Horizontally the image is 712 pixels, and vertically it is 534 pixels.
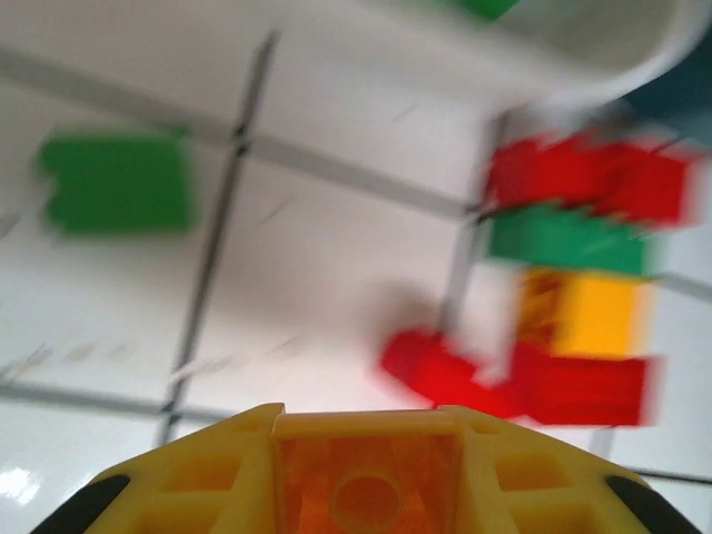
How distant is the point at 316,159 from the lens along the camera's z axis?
16.4 centimetres

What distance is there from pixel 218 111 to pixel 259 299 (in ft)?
0.22

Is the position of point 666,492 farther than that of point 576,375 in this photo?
Yes

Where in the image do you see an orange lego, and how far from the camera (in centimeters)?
(367, 490), 6.8 centimeters

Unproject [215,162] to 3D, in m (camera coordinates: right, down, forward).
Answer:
(-0.048, -0.037, 0.153)

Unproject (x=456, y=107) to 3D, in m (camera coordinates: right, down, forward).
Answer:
(0.041, -0.065, 0.177)

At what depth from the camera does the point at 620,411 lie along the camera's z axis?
184mm

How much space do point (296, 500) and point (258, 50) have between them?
146 mm

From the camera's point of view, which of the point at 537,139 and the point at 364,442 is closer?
the point at 364,442

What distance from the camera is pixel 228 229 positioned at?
15.5 cm

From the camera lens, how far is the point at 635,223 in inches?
6.90

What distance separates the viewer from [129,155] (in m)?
0.13

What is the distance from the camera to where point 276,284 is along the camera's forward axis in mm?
162

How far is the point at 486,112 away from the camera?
0.18 metres

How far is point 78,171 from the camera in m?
0.13

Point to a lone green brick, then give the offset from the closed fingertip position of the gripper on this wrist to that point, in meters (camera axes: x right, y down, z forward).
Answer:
(117, 184), offset (-0.072, -0.060, 0.037)

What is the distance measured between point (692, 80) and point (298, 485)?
193mm

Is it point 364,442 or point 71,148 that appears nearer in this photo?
point 364,442

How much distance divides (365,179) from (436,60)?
0.168ft
